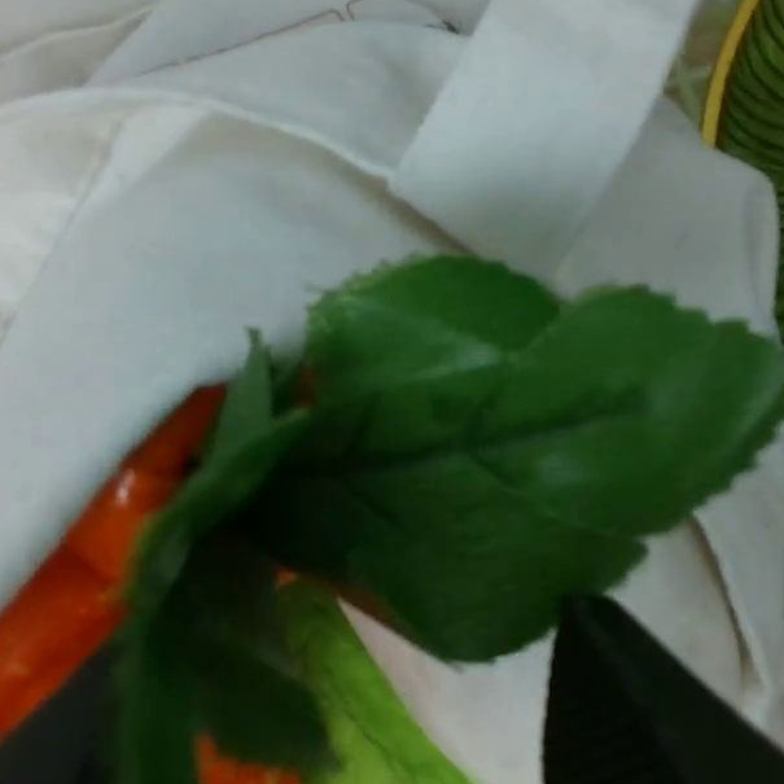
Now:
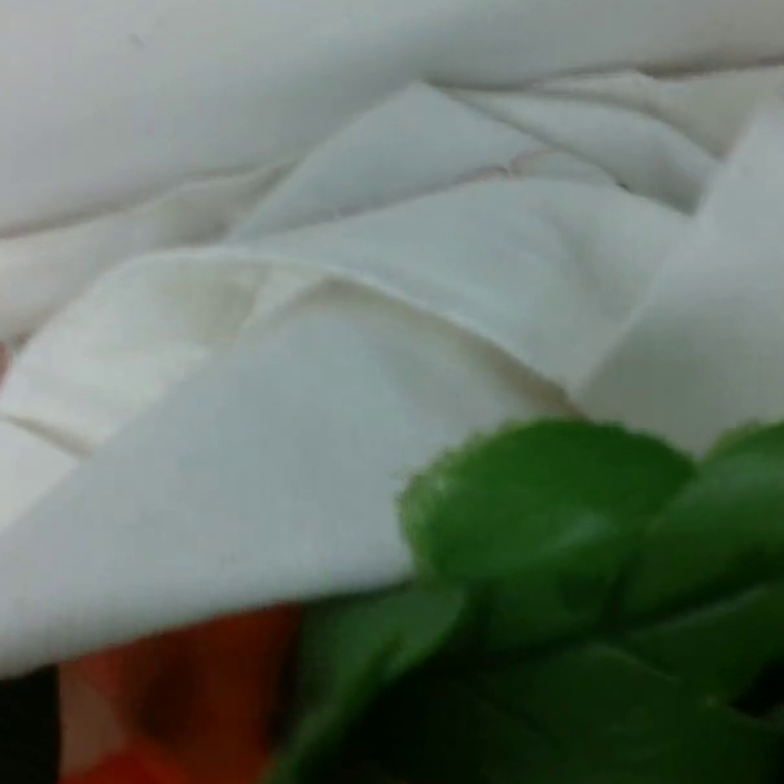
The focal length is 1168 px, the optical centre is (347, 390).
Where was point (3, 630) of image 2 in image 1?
moved
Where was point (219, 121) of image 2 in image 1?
out of view
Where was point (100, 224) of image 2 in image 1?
out of view
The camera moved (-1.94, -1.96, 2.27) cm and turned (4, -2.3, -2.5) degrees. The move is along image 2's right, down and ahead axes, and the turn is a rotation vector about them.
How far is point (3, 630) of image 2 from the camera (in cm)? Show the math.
In image 1: it moved, so can't triangulate
Estimated depth ≈ 9.6 cm
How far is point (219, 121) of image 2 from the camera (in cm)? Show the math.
In image 1: out of view, so can't triangulate
Estimated depth ≈ 23.8 cm
